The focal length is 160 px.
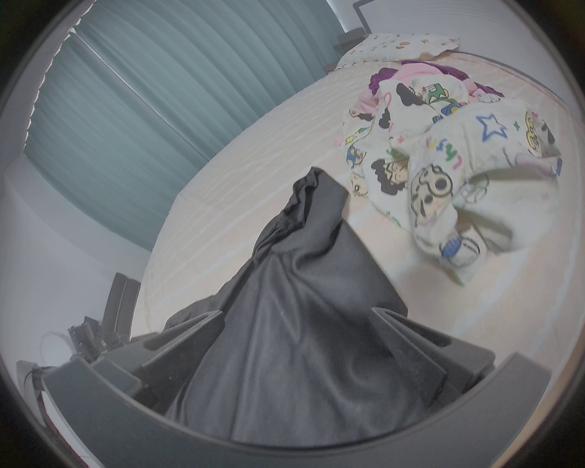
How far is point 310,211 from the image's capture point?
203 millimetres

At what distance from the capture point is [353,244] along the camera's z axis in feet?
0.499

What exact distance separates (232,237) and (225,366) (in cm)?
22.2

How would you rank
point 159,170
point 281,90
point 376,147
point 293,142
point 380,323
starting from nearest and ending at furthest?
1. point 380,323
2. point 376,147
3. point 293,142
4. point 281,90
5. point 159,170

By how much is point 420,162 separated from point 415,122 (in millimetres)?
48

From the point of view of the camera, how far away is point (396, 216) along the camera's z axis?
0.144 m

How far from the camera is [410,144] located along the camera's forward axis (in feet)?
0.359

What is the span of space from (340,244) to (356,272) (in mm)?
39

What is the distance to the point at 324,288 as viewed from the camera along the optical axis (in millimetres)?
136

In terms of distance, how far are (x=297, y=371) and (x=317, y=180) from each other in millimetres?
241

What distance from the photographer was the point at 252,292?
20.0 centimetres

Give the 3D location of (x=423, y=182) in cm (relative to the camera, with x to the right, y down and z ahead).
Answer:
(9.4, -3.7, 8.9)

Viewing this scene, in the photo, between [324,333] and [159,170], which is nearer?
[324,333]

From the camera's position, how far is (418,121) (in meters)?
0.099

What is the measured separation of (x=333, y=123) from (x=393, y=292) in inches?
15.31

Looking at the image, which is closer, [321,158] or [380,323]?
[380,323]

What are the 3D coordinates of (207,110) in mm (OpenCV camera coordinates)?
(-700, -1024, 992)

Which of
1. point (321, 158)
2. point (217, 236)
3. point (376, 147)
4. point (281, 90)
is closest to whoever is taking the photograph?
point (376, 147)

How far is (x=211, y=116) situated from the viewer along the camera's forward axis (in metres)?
1.041

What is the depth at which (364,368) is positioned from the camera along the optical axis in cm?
9.3

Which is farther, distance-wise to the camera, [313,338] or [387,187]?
[387,187]

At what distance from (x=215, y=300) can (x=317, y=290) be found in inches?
6.86

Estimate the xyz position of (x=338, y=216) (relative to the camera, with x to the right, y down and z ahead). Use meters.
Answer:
(0.053, -0.020, 0.176)
